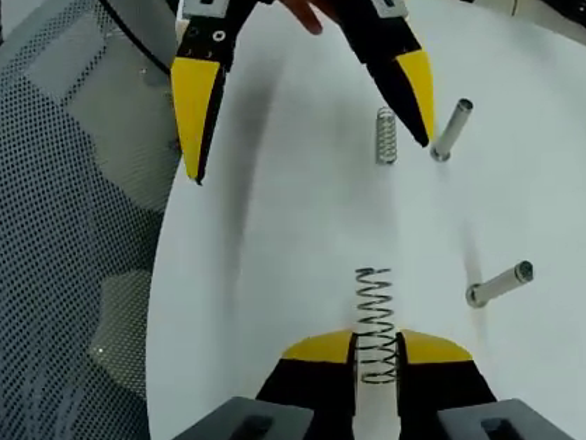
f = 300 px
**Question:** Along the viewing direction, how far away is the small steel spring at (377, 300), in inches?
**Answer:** 6.7 in

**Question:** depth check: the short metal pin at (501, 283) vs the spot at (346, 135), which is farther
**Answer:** the spot at (346, 135)

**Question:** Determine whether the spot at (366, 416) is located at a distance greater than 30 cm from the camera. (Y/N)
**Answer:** N

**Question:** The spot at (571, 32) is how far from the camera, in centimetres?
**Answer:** 187.0 cm

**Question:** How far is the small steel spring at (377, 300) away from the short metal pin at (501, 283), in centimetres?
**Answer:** 7.4 cm

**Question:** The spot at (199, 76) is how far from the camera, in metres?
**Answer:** 0.106 m

